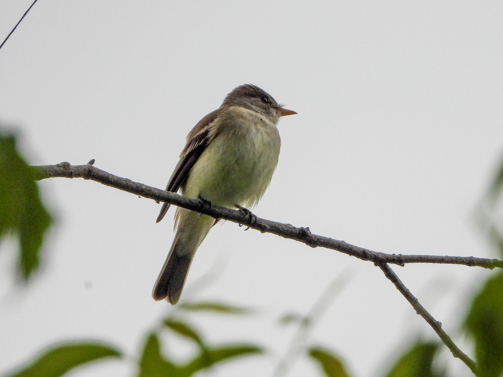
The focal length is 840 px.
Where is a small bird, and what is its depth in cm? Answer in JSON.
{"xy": [219, 173], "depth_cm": 43.7}
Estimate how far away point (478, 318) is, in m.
0.19
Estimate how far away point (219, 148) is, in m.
0.45
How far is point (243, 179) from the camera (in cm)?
44.2
